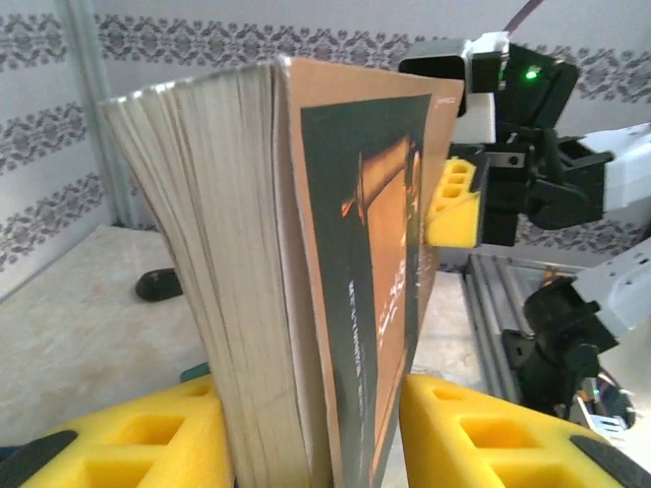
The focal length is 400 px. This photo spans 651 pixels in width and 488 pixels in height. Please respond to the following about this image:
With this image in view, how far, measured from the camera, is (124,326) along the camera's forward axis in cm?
57.1

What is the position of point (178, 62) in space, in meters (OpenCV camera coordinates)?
(-0.240, -0.316, 0.679)

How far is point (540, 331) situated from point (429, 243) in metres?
0.309

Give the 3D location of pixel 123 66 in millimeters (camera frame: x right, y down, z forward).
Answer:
(-345, -320, 700)

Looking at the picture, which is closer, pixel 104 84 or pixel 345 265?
pixel 345 265

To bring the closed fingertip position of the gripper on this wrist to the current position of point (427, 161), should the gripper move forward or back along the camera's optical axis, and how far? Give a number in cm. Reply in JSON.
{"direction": "forward", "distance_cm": 8.5}

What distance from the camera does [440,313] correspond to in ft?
2.059

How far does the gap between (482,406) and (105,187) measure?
88.2 cm

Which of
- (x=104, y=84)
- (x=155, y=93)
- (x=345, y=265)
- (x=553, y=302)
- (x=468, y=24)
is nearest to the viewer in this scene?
(x=155, y=93)

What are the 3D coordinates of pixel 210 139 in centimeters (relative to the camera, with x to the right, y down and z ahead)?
(-1.5, -1.5, 5.4)

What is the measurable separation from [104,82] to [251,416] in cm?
81.9

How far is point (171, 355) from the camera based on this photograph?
1.741ft

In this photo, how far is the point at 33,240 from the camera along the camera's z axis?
2.145ft

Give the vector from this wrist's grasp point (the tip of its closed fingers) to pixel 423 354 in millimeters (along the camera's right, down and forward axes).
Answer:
(145, 114, 460)

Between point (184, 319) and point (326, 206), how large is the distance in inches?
22.39

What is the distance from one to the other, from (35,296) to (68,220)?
170mm

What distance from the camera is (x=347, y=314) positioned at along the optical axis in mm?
84

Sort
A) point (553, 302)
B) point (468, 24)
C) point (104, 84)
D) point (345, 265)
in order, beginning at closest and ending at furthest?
point (345, 265) → point (553, 302) → point (468, 24) → point (104, 84)

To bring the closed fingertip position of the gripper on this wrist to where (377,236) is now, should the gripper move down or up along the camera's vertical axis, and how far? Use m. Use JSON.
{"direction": "up", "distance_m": 0.037}

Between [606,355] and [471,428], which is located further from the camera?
[606,355]

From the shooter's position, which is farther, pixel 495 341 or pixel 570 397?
pixel 495 341

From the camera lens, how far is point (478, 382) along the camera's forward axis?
0.515 meters

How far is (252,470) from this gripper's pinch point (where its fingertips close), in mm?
23

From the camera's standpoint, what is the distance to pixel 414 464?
7.9cm

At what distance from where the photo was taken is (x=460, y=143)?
0.262 meters

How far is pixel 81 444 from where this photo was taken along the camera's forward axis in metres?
0.061

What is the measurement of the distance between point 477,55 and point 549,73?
0.099 metres
